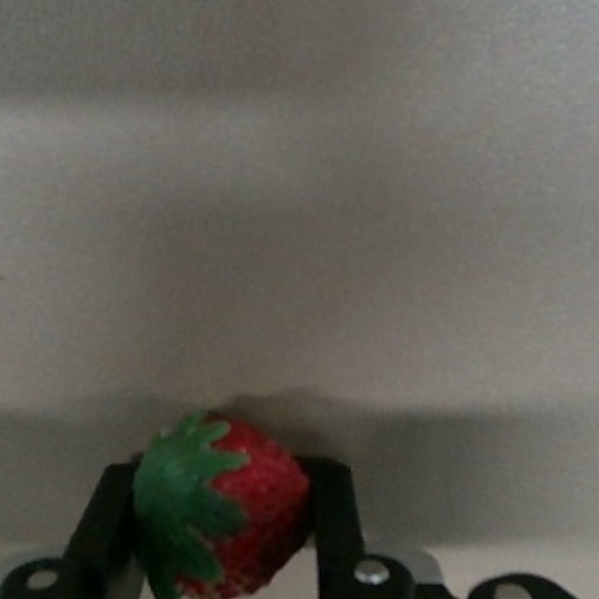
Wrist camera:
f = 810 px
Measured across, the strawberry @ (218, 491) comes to 3 cm.
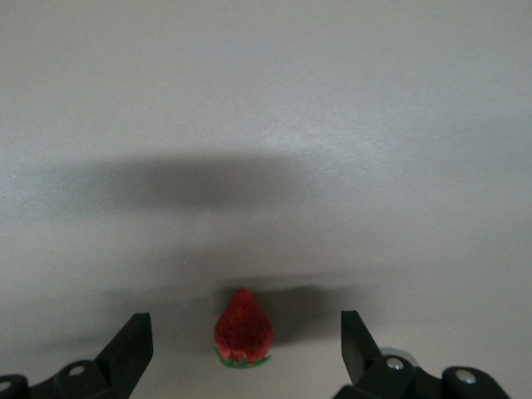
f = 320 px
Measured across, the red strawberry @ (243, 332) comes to 3 cm.
